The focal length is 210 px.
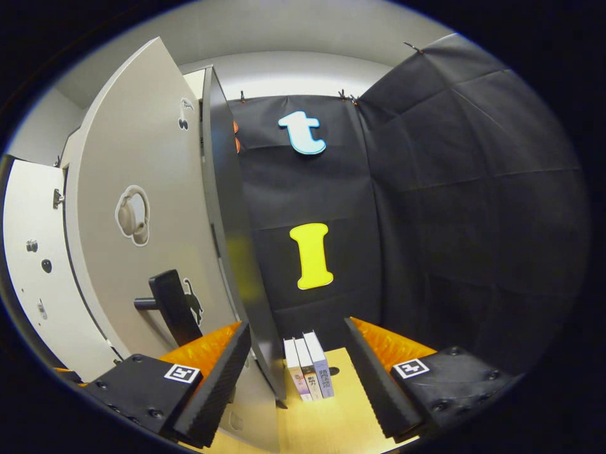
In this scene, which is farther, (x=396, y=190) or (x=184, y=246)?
(x=396, y=190)

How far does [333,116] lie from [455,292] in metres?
1.074

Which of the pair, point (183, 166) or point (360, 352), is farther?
point (183, 166)

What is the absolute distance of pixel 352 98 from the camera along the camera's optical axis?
934 mm

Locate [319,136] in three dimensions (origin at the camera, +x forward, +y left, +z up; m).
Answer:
(0.880, -0.083, 0.496)

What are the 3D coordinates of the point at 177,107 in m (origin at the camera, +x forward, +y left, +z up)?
(0.189, 0.171, 0.192)

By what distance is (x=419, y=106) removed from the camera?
544 millimetres

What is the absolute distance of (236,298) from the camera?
303mm

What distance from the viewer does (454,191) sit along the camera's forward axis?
1.735 feet

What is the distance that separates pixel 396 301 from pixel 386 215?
475 millimetres

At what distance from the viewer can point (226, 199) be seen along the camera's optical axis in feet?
1.172

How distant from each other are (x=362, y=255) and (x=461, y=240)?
470mm

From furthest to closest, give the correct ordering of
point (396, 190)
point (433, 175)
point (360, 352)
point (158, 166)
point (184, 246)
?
point (396, 190) → point (433, 175) → point (184, 246) → point (158, 166) → point (360, 352)

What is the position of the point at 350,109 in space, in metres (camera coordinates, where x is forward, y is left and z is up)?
(0.915, -0.275, 0.741)

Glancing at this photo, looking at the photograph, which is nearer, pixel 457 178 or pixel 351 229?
pixel 457 178

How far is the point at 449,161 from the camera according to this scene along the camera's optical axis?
0.516 metres

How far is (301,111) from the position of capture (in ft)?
2.827

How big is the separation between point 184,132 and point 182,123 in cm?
1.7

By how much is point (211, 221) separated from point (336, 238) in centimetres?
64.1

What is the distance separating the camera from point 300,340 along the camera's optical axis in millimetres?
509

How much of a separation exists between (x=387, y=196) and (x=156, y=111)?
89.6cm

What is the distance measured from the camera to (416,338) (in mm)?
700

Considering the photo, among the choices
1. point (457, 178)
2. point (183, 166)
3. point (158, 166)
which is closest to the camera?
point (158, 166)
